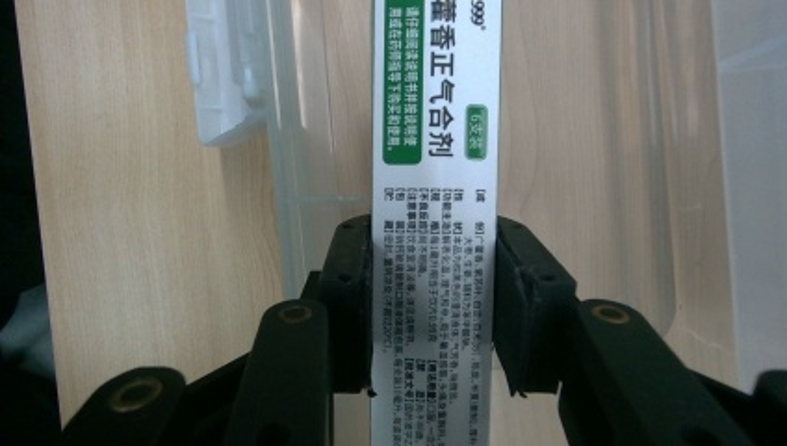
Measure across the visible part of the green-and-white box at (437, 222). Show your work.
Actual span ~ 2.8 cm
Opposite edges: (374, 222), (495, 223)
Span in the image = sqrt((495 - 374)**2 + (223 - 222)**2) = 121 px
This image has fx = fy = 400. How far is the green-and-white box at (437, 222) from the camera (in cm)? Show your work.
Distance from the camera = focal length * actual span / span in the image = 400 * 2.8 / 121 = 9.3 cm
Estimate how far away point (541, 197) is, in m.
0.211
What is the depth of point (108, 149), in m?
0.205
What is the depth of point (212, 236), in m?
0.208
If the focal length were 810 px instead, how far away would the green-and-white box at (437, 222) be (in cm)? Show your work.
Distance from the camera = focal length * actual span / span in the image = 810 * 2.8 / 121 = 18.7 cm
